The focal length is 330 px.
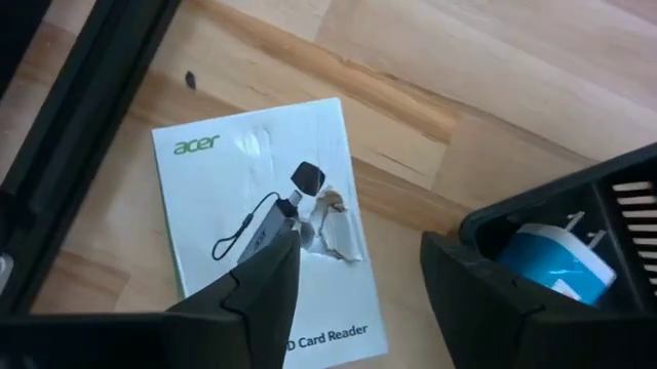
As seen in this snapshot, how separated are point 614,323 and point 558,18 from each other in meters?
0.30

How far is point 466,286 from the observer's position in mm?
77

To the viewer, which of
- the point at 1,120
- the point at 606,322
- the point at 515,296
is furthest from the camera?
the point at 1,120

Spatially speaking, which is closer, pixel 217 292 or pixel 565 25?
pixel 217 292

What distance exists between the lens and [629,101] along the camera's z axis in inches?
10.02

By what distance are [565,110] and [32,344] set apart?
1.015ft

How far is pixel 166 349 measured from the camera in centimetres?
3.5

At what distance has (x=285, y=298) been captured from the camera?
0.08 m

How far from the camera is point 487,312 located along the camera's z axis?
0.226 ft

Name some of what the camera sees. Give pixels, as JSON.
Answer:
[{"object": "white packet", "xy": [269, 236]}]

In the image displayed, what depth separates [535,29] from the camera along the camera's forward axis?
0.26 meters

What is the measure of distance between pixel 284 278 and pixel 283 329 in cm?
1.4

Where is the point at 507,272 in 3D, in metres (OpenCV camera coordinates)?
(0.040, 0.019, 0.075)

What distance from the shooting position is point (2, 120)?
19.5 centimetres

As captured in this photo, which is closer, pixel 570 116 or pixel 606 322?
pixel 606 322

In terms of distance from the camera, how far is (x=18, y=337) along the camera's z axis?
0.114 ft

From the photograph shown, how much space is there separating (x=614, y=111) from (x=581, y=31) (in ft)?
0.22

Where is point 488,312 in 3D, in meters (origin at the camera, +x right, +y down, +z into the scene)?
(0.033, 0.026, 0.069)
